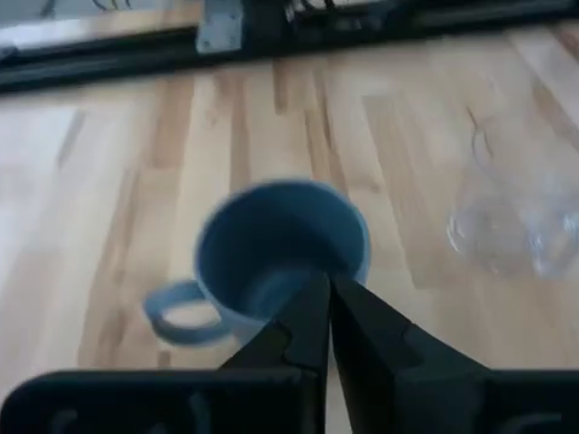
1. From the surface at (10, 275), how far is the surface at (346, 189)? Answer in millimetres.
276 mm
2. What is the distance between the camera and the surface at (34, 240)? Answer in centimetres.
32.5 cm
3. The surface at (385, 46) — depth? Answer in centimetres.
43.8 cm
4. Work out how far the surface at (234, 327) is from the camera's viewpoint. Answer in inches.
7.4 in
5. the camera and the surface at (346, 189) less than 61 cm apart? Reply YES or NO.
YES
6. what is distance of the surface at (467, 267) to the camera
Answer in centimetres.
26.9 cm
